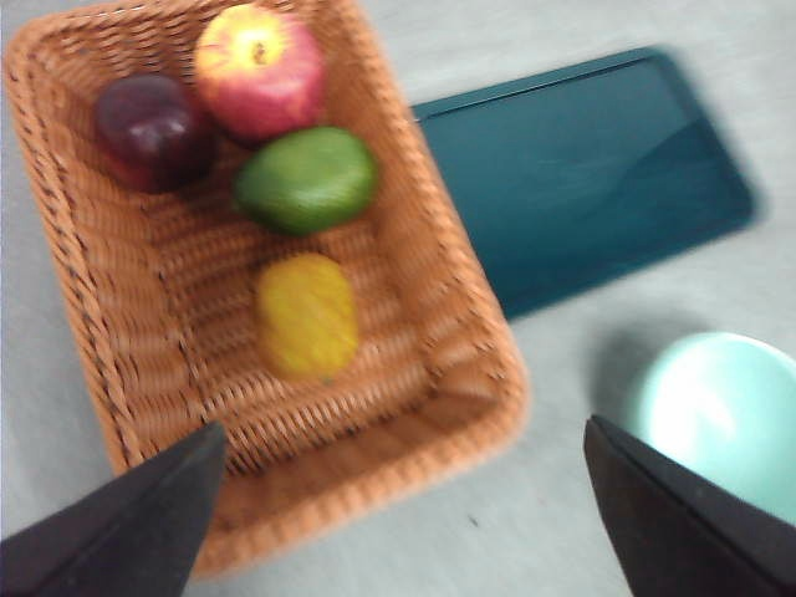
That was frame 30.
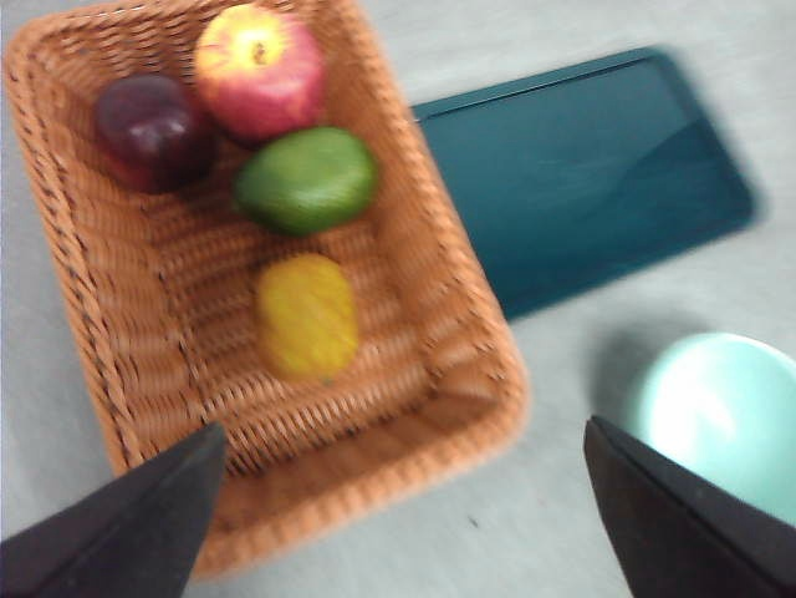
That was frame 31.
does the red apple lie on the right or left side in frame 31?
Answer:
left
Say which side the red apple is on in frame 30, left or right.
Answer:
left
